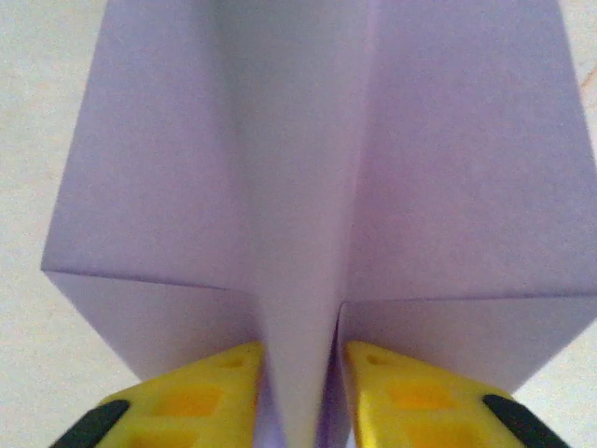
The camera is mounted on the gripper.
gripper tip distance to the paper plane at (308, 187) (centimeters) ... 4.4
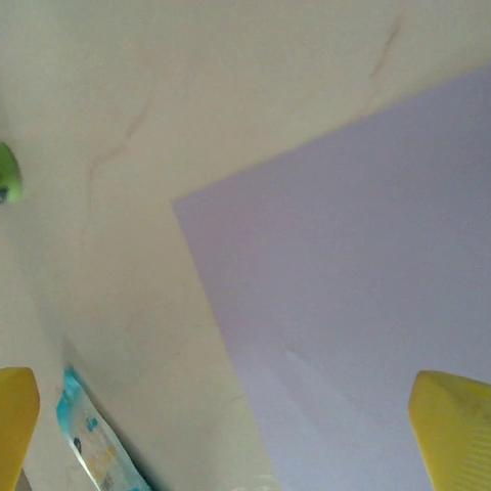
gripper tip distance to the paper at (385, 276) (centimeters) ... 9.5
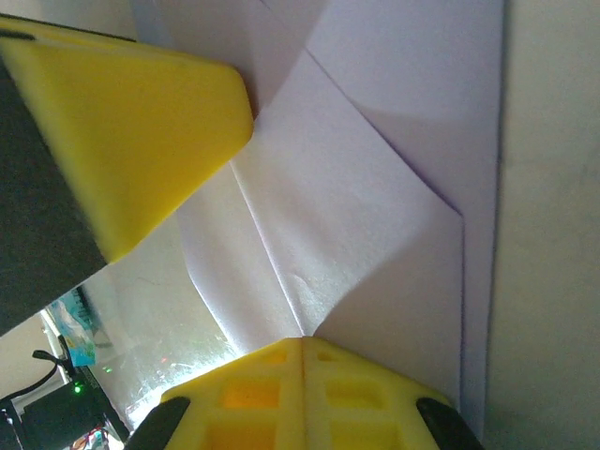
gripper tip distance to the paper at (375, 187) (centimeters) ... 5.1
